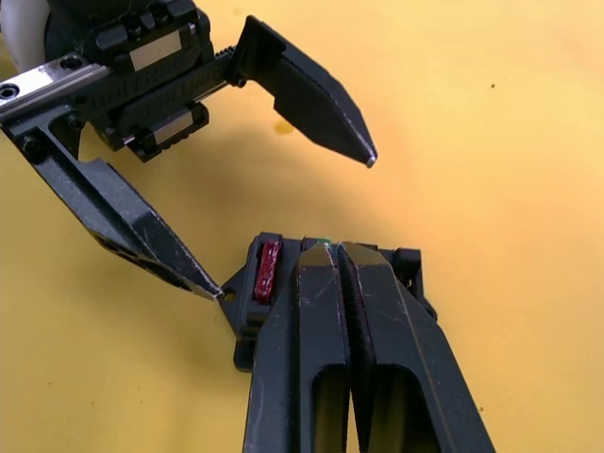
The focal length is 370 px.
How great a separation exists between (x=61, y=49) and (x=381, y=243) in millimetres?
150

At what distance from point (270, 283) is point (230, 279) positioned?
0.03 m

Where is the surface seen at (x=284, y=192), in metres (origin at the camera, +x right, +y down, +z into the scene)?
(-0.010, -0.014, 0.182)

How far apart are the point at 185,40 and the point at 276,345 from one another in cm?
12.6

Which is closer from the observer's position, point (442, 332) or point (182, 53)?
point (442, 332)

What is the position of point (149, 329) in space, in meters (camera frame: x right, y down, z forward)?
(-0.061, 0.043, 0.145)

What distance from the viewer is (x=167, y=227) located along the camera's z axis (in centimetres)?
10.8

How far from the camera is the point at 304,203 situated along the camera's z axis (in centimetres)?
18.0

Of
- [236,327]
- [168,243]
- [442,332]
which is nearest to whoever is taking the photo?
[442,332]

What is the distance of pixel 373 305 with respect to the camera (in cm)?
6.8

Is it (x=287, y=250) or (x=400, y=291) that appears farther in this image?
(x=287, y=250)

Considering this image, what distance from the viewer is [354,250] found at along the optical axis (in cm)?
8.8

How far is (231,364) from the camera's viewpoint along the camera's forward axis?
0.14m

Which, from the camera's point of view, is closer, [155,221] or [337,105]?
[155,221]

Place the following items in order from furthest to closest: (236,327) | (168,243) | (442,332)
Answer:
1. (236,327)
2. (168,243)
3. (442,332)

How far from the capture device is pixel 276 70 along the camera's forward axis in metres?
0.16

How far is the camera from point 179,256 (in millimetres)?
106

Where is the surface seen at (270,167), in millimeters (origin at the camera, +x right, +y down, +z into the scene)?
(-17, -27, 188)

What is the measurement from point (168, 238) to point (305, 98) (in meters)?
0.08

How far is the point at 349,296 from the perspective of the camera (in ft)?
0.25

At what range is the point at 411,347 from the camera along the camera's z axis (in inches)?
2.43

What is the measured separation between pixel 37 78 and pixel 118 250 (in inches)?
2.40
